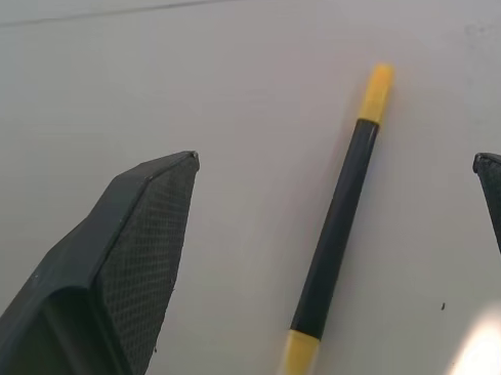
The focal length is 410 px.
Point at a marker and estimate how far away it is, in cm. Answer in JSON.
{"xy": [338, 218], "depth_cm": 14.8}
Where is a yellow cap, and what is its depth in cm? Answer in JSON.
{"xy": [377, 85], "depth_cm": 18.2}
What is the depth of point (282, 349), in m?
0.131
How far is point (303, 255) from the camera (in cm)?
14.8
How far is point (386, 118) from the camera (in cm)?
18.3
